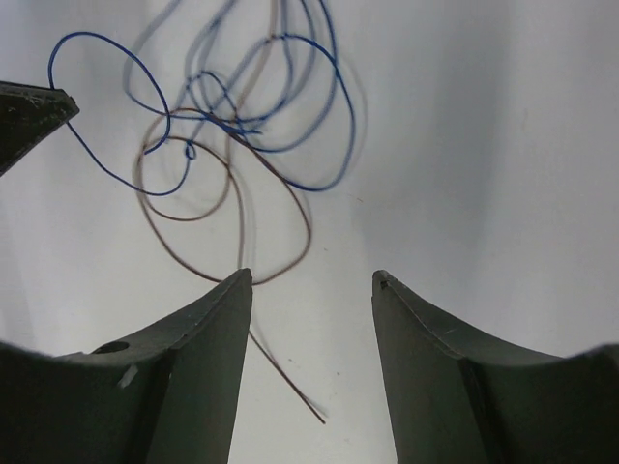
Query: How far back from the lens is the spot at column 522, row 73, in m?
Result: 0.163 m
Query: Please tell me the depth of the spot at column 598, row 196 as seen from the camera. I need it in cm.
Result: 16.0 cm
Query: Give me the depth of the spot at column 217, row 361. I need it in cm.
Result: 9.7 cm
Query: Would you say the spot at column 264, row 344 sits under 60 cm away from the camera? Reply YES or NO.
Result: YES
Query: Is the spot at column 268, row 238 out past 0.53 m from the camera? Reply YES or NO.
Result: NO
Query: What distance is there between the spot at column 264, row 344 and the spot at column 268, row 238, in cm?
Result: 8.0 cm
